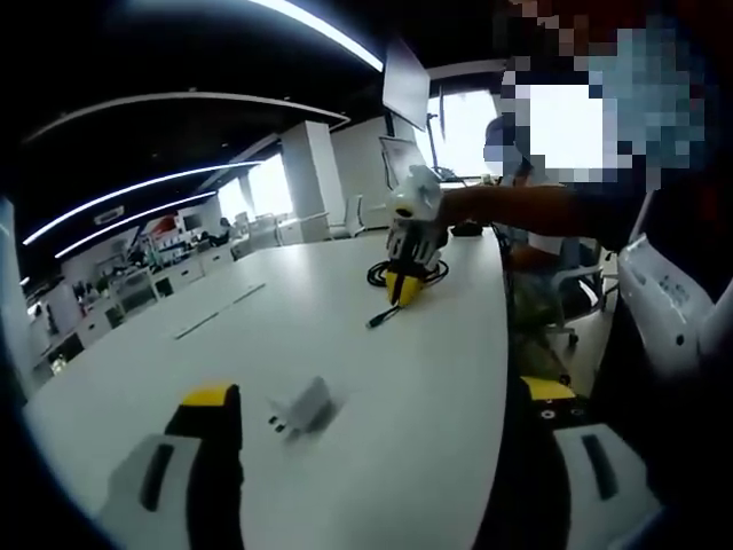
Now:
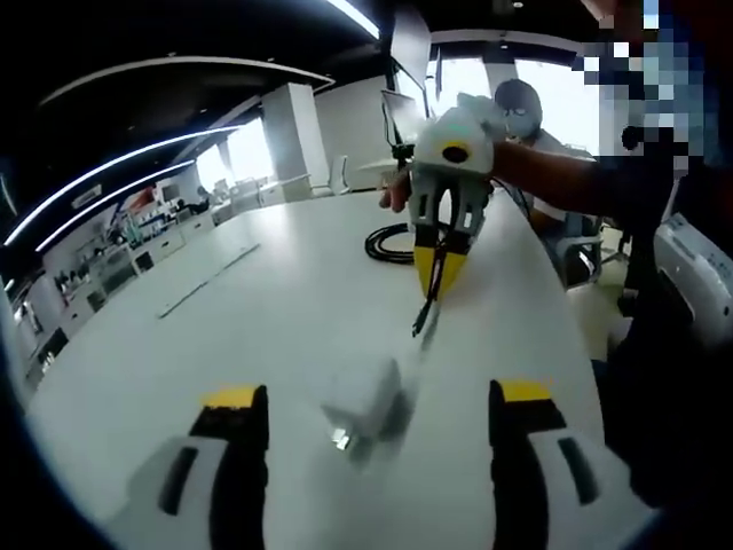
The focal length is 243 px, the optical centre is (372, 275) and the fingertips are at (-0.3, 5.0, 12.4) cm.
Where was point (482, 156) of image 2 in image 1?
[424, 210]
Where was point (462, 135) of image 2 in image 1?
[405, 199]
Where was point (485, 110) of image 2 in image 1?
[423, 178]
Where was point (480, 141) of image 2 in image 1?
[418, 201]
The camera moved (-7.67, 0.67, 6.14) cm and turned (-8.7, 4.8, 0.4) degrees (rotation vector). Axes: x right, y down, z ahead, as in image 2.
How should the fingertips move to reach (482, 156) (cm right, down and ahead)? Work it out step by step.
Same point in image 1: (424, 210)
Lens distortion: too large to triangulate
Depth by eye ≈ 18.9 cm
Right of the camera ≈ 10.2 cm
Down from the camera ≈ -11.1 cm
Offset = (right, down, depth) - fingertips = (10.2, -11.1, 18.9) - (-0.3, 5.0, 12.4) = (10.5, -16.1, 6.5) cm
Would the fingertips close on that exact spot? no
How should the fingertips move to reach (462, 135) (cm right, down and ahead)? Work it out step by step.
Same point in image 1: (405, 199)
Lens distortion: too large to triangulate
Depth by eye ≈ 17.9 cm
Right of the camera ≈ 7.9 cm
Down from the camera ≈ -12.5 cm
Offset = (right, down, depth) - fingertips = (7.9, -12.5, 17.9) - (-0.3, 5.0, 12.4) = (8.2, -17.5, 5.5) cm
Would the fingertips close on that exact spot? no
